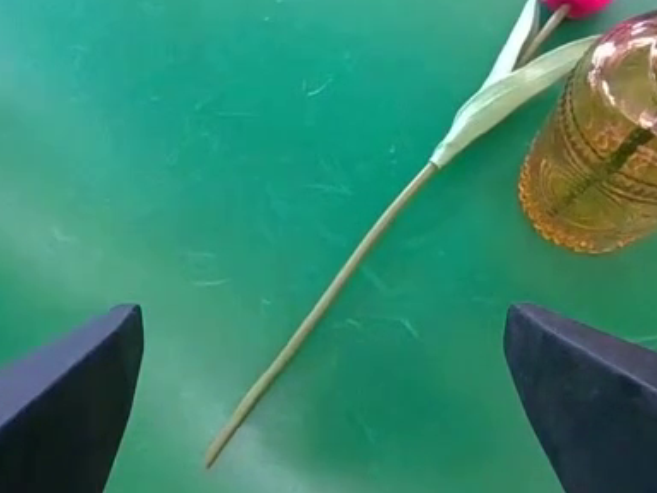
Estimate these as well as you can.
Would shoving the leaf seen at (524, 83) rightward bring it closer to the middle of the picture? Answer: no
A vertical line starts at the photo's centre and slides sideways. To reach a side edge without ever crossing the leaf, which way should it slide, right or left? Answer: left
